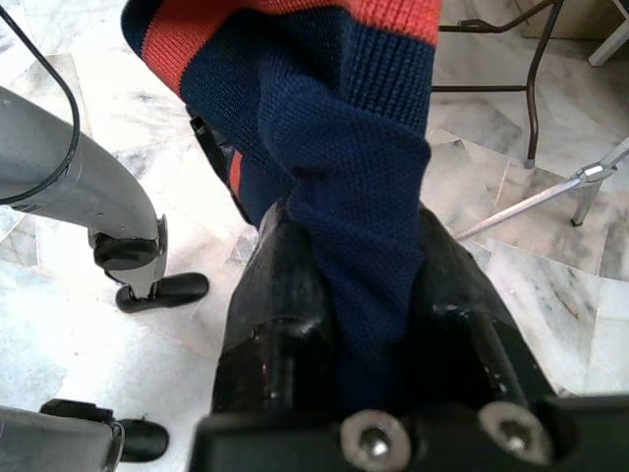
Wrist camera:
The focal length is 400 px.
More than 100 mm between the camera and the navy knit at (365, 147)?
no

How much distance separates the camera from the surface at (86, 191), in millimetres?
383 mm

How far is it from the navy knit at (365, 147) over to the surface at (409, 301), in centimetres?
2.4 cm

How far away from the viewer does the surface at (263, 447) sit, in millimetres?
55 mm

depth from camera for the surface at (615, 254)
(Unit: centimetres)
108.2 cm

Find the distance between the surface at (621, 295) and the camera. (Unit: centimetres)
103.3 cm

